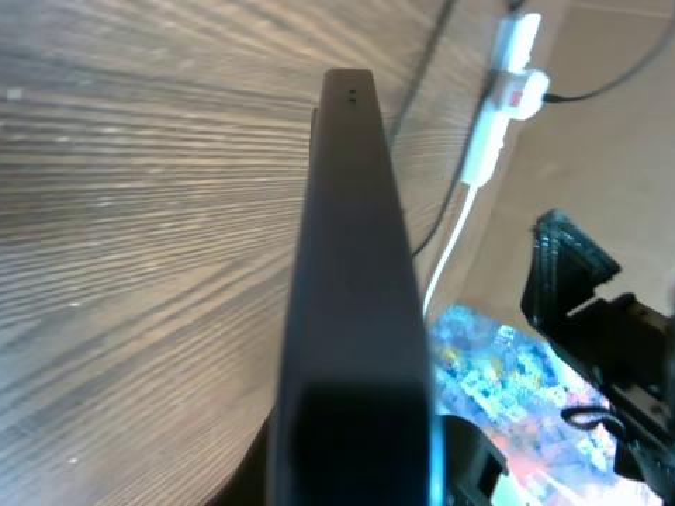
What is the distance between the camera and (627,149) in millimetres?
814

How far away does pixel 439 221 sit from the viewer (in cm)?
59.8

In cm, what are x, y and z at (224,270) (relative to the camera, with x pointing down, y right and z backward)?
(1.0, -6.2, -24.6)

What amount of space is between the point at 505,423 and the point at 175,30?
1.078 meters

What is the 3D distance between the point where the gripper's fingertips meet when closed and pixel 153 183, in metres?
0.127

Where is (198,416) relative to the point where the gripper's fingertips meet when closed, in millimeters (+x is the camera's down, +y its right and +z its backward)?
(69, -81, -185)

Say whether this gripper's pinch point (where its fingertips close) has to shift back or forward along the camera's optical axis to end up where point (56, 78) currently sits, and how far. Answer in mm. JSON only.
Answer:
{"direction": "forward", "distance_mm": 41}

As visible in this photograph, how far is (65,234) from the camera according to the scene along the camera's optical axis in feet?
0.515

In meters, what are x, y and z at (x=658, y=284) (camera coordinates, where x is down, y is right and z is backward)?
(0.056, 0.565, -0.831)

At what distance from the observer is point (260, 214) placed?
0.255 metres

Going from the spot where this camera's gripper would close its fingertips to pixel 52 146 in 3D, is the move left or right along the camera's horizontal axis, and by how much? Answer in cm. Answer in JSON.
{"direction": "left", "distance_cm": 8.6}

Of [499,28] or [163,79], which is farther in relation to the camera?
[499,28]

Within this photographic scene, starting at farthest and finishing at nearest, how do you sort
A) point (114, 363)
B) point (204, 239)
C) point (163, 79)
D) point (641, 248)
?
point (641, 248) → point (204, 239) → point (114, 363) → point (163, 79)

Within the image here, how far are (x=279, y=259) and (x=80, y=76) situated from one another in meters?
0.168

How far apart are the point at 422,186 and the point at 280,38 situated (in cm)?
29.5

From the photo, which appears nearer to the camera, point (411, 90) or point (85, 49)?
point (85, 49)

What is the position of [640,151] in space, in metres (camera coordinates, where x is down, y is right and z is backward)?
(-0.174, 0.517, -0.805)

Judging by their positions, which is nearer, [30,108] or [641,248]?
[30,108]

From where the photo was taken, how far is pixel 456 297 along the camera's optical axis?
0.977 metres

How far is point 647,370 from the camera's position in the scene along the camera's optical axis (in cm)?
26.7

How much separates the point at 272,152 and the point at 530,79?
1.304 ft

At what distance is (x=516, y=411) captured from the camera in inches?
40.09

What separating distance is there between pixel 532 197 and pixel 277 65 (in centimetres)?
79.4

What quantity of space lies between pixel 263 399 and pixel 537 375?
80.3 cm

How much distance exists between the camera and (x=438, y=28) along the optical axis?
1.199 ft

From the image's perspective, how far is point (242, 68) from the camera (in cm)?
20.1

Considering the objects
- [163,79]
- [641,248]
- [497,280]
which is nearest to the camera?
[163,79]
